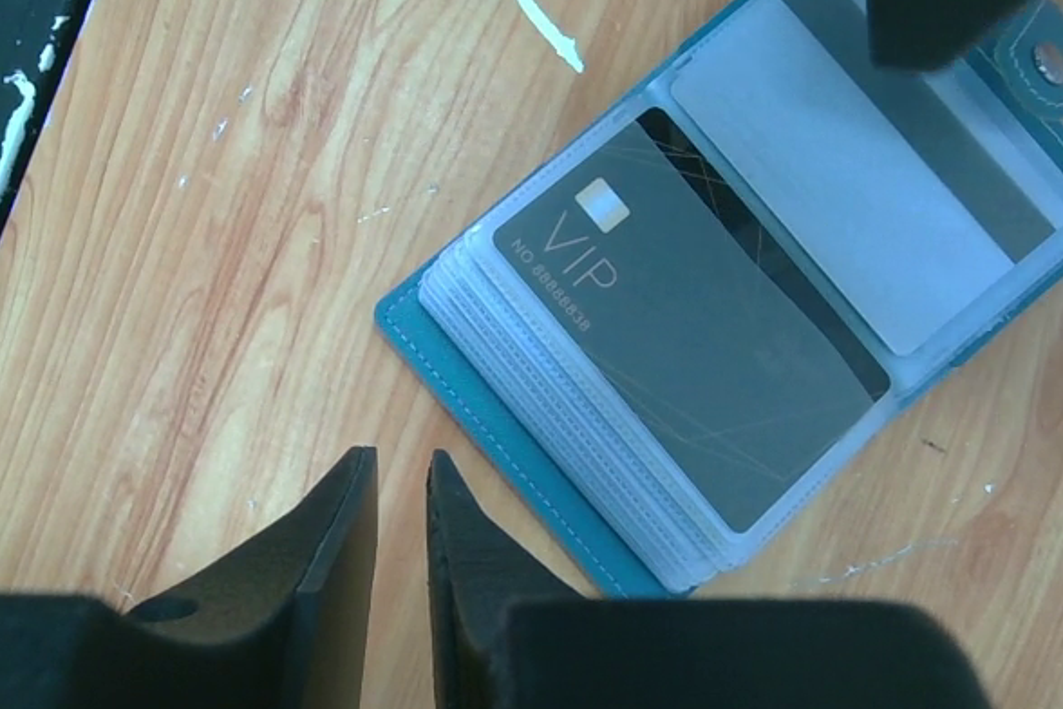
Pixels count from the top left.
Q: How big is the grey VIP card at [696, 317] along its longest side? Round it.
A: around 3 inches
Q: Range to the card holder at [1054, 185]? Round it.
A: around 7 inches
